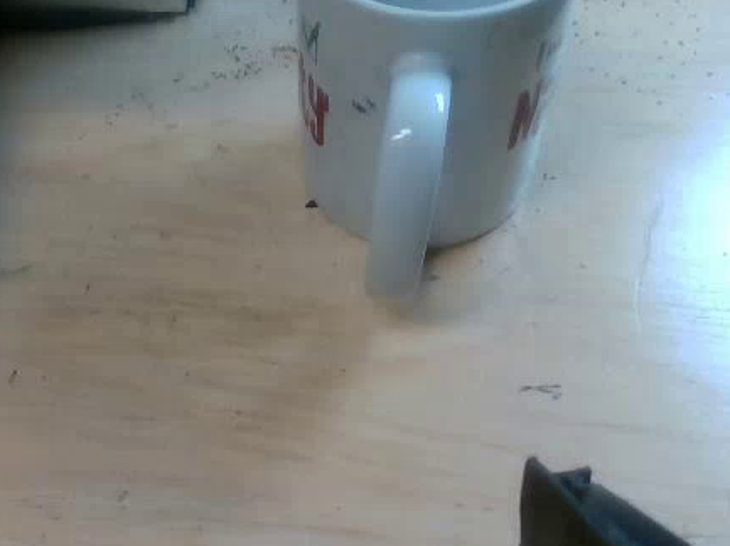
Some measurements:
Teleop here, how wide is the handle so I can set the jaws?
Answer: 0.6 in
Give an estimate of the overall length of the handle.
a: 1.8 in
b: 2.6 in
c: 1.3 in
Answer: b
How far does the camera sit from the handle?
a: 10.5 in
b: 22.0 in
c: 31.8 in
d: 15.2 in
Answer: a
